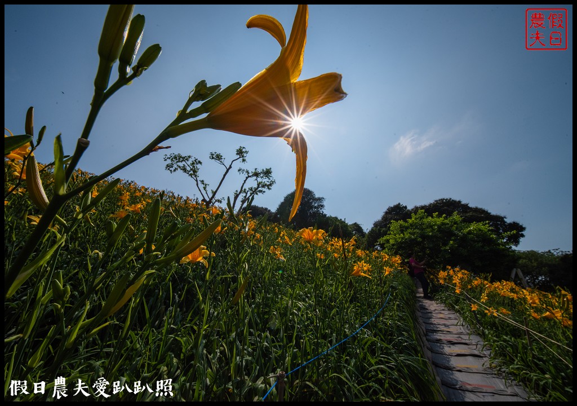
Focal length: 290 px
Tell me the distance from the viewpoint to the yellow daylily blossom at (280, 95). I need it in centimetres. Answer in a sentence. Measured from the camera, the yellow daylily blossom at (280, 95) is 18.0 cm away.
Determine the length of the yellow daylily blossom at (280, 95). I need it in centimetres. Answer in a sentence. In the real world, the longest dimension of the yellow daylily blossom at (280, 95) is about 13.5 cm.
